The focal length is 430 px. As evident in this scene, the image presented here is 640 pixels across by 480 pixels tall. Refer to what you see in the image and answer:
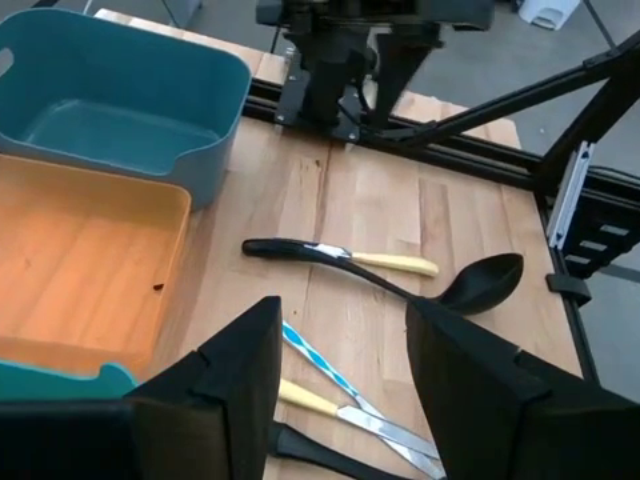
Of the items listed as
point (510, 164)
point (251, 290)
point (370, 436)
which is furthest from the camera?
point (510, 164)

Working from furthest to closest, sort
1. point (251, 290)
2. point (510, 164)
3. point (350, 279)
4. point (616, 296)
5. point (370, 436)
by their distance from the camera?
point (616, 296), point (510, 164), point (350, 279), point (251, 290), point (370, 436)

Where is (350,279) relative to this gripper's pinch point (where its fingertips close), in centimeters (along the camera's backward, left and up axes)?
(-40.0, -2.8, -2.6)

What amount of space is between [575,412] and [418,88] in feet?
8.708

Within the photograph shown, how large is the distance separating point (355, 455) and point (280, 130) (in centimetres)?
44.8

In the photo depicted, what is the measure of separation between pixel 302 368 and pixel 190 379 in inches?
14.93

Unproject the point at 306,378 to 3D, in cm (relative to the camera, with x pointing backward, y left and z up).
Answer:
(-42.4, 1.4, -13.6)

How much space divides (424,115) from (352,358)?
0.472 m

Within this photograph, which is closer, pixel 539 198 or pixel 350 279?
pixel 350 279

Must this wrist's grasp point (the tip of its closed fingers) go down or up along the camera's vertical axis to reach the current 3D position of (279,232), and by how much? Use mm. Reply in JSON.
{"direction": "up", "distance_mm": 29}

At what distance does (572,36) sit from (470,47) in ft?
3.877

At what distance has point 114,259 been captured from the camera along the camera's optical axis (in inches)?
17.65

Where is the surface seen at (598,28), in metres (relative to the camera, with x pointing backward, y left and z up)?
(-3.731, -2.364, 1.800)

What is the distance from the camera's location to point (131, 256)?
45.5cm

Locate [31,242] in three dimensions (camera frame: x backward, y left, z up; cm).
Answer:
(-43.7, 30.1, -0.2)

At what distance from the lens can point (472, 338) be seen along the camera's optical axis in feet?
0.262

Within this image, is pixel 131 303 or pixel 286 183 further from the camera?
pixel 286 183

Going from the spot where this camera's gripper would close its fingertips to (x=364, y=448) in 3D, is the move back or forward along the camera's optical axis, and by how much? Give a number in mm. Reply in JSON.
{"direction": "forward", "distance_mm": 289}

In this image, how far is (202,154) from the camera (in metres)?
0.419

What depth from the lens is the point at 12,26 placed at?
466 mm

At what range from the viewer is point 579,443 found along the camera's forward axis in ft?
0.157

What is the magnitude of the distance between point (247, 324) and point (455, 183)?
0.626 metres

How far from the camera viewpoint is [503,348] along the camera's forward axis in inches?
2.97

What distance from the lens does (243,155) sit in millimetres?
592

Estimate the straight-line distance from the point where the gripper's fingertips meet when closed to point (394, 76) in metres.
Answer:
0.272

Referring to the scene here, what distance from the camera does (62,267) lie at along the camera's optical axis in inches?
16.88

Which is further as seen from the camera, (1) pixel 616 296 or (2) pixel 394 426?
(1) pixel 616 296
